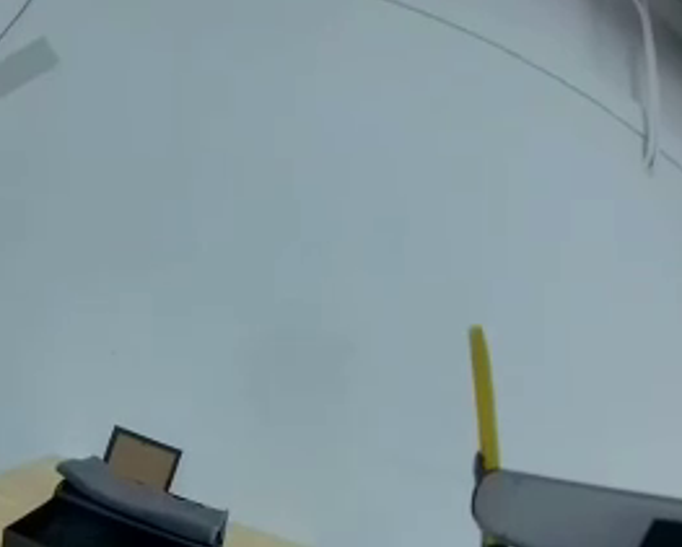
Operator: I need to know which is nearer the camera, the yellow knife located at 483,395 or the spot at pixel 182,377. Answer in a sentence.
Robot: The yellow knife located at 483,395 and the spot at pixel 182,377 differ in depth, and the closer of them is the yellow knife located at 483,395.
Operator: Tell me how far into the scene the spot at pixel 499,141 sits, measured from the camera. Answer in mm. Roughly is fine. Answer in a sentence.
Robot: Looking through the camera, the spot at pixel 499,141 is about 1023 millimeters away.
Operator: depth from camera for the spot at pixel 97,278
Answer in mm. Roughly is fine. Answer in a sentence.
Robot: The scene depth at the spot at pixel 97,278 is 730 millimeters.
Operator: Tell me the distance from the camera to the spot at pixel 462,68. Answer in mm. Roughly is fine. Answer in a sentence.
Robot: The spot at pixel 462,68 is at a depth of 1064 millimeters.
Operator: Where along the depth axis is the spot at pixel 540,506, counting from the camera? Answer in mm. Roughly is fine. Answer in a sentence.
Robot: The range from the camera to the spot at pixel 540,506 is 114 millimeters.
